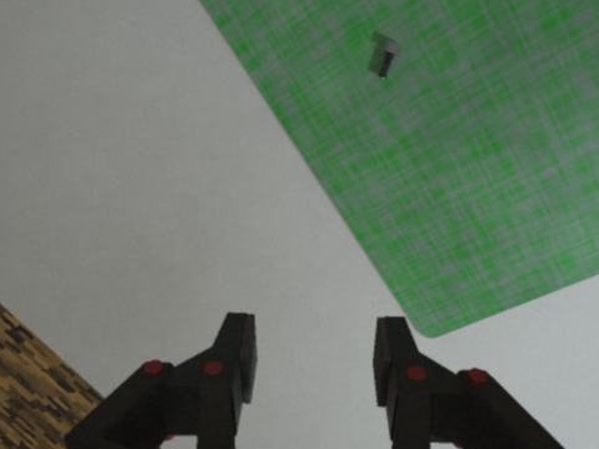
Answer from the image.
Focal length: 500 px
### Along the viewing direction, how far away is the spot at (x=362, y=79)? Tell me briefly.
Approximately 335 millimetres.

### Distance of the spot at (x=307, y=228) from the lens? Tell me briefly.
Roughly 394 millimetres from the viewpoint.

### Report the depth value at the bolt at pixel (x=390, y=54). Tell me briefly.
The depth is 319 millimetres.

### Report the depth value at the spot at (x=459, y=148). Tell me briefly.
It's about 343 millimetres away.

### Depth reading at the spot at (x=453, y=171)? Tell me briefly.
About 350 millimetres.

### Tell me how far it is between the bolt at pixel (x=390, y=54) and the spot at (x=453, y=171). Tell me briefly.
The distance is about 94 millimetres.

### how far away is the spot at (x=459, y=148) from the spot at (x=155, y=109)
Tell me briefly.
About 223 millimetres apart.

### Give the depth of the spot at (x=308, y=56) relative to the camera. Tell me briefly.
Approximately 335 millimetres.

